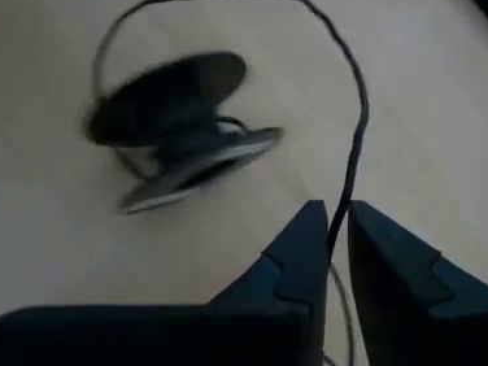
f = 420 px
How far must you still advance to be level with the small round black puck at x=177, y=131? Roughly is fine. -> The small round black puck at x=177, y=131: 0.05 m.
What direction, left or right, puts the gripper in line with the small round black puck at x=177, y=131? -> Left!
